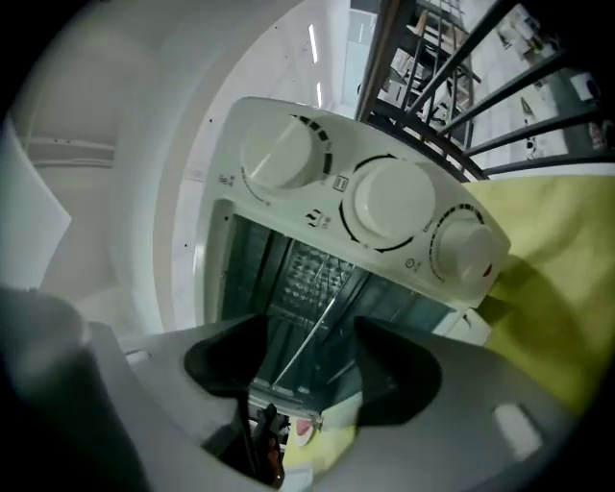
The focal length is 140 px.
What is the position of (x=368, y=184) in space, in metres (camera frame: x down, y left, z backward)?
(-0.028, -0.027, -0.060)

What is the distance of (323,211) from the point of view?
0.079 metres

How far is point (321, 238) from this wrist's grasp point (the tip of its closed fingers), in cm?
6.3

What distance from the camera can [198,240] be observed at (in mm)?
95

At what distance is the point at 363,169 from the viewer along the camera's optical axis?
6.9 cm

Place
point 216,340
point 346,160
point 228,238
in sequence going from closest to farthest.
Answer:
point 216,340 → point 346,160 → point 228,238

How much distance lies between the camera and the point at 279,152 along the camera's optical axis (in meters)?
0.061

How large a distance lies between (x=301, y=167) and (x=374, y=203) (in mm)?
37

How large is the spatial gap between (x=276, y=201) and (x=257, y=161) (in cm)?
2.4

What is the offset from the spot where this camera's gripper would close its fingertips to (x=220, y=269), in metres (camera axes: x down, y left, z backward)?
(-0.034, 0.068, -0.003)

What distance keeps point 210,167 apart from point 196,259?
7.2 cm

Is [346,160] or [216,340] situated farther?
[346,160]

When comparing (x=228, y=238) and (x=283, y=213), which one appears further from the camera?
(x=228, y=238)

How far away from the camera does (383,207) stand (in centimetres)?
6.0

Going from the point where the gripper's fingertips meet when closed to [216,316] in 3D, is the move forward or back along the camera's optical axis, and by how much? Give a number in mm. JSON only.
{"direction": "forward", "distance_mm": 22}

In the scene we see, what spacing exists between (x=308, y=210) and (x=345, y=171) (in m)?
0.029

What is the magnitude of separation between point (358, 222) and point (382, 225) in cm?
1.6

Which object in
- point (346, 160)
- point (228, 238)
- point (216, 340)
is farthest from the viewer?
point (228, 238)

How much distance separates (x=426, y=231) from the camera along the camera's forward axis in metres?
0.072

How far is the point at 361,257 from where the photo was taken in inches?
3.31

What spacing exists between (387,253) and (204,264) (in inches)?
5.25

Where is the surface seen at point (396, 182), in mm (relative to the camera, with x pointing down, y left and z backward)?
(-29, -38, -56)

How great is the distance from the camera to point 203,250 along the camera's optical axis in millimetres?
97

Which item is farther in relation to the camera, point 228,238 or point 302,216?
point 228,238

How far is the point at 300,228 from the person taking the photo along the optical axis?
0.084m

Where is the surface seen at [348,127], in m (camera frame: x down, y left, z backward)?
(-0.065, -0.021, -0.064)

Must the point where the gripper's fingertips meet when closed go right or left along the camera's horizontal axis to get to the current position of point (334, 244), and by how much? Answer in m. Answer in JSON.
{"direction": "right", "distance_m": 0.022}
